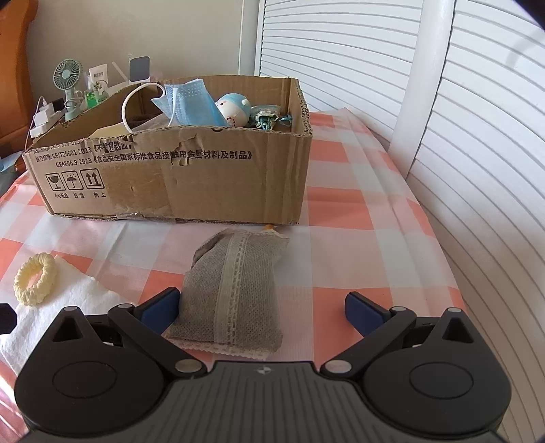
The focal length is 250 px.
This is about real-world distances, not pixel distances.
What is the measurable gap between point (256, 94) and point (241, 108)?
3.59 inches

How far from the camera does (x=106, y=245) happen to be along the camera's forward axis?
0.18 m

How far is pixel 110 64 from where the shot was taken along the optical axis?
2.116 feet

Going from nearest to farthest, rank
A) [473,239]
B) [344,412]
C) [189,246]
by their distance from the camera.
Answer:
1. [344,412]
2. [189,246]
3. [473,239]

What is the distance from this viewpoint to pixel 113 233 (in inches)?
7.34

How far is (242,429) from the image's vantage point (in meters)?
0.04

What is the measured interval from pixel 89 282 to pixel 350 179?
0.25 metres

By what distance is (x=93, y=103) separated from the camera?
1.856 feet

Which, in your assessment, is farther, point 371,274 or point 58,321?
point 371,274

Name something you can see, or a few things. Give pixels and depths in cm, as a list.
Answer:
- box [204, 184]: 16.8 cm
- pouch [232, 290]: 13.6 cm

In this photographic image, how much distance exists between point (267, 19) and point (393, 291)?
921 millimetres

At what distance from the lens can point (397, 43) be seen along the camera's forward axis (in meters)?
0.28

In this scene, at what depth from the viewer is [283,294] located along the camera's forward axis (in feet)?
0.51

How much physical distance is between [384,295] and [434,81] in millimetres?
274

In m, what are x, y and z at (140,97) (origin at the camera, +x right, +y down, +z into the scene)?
(-0.197, -0.219, 0.330)

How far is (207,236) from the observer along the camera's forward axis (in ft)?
0.62

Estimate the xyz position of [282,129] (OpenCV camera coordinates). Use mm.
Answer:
(25, -129, 295)

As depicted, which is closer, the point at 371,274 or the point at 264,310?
the point at 264,310
